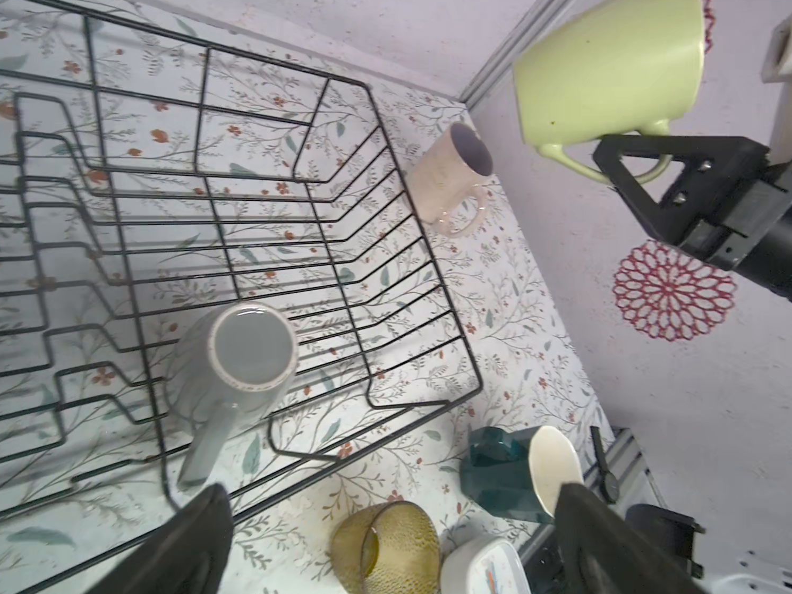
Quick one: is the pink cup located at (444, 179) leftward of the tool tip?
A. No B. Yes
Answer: A. No
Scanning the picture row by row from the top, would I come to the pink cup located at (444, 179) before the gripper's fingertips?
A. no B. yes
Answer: B. yes
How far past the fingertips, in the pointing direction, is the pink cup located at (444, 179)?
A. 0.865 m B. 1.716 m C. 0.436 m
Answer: C. 0.436 m
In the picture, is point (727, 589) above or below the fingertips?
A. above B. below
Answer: B. below
